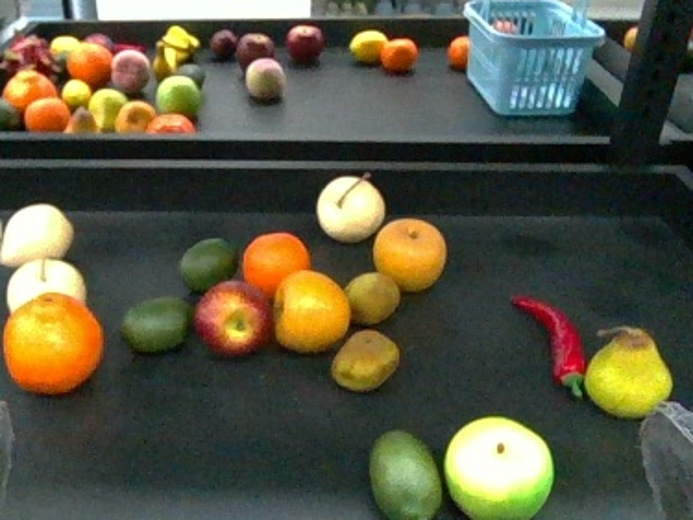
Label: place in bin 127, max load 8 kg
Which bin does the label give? Bin 127
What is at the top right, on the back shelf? A light blue plastic basket
In this picture, how far from the camera is the red chili pepper at (568, 352)? Tell me briefly. I'd say 79 centimeters.
Looking at this photo, what's the depth of the green apple at (499, 472)? Tell me briefly. Estimated at 59 centimeters.
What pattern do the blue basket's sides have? Rows of slotted openings
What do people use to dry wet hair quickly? A hair dryer
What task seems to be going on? A robot seems to be picking or sorting produce on a dark shelf.
